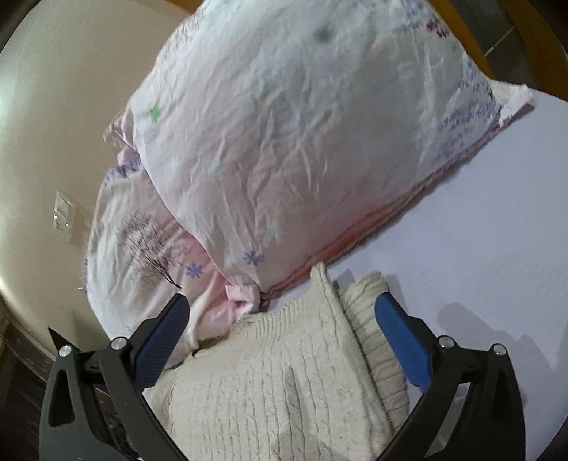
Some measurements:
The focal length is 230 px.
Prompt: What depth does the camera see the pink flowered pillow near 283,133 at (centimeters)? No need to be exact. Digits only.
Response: 17

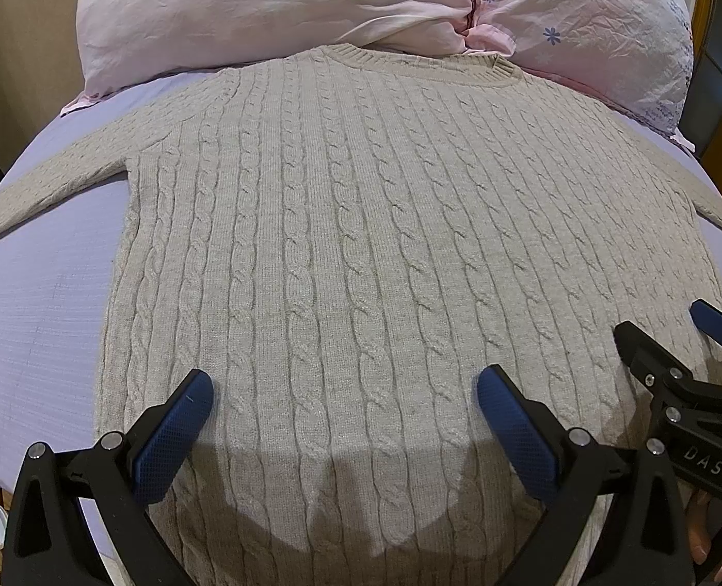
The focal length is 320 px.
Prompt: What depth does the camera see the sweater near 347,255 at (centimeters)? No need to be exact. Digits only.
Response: 14

